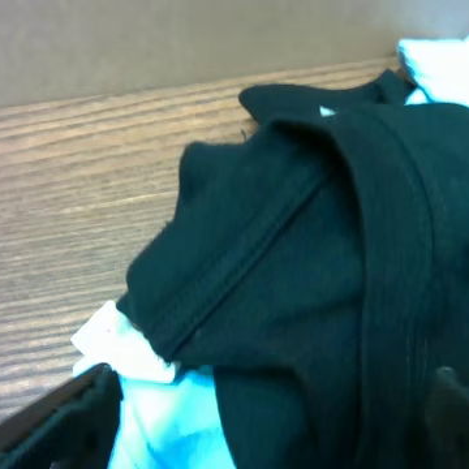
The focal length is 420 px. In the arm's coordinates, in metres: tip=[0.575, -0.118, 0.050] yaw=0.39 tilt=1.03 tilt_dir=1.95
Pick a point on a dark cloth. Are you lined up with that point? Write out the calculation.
Dark cloth: at (399, 241)
Where the gripper would land if lowered vertically: (273, 416)
Offset right in the image ≈ 0.033 m
Offset up in the image ≈ 0.037 m
Image right, in the arm's axes = (cos(yaw), sin(yaw)) = (cos(0.39), sin(0.39)) = (0.925, 0.380)
Image up, in the arm's axes = (-sin(yaw), cos(yaw)) = (-0.380, 0.925)
Move = offset right × image right + offset up × image up = 0.033 × (0.925, 0.380) + 0.037 × (-0.380, 0.925) = (0.016, 0.047) m
Goal = tip + move = (0.575, -0.118) + (0.016, 0.047) = (0.591, -0.071) m
Length of the move = √(0.016² + 0.047²) = 0.050 m
Lined up (within 0.02 m)? 0.050 ≥ 0.02, so no
